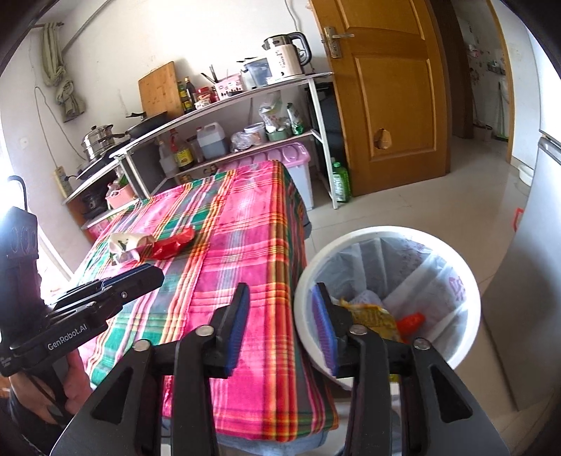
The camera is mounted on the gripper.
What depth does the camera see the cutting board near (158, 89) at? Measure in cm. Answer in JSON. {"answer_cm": 98.5}
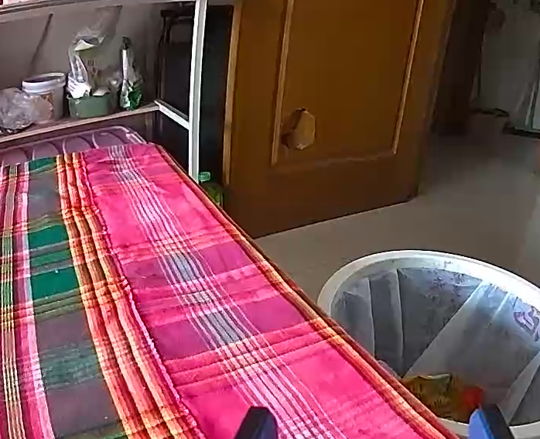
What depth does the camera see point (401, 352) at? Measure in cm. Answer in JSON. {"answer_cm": 48.3}
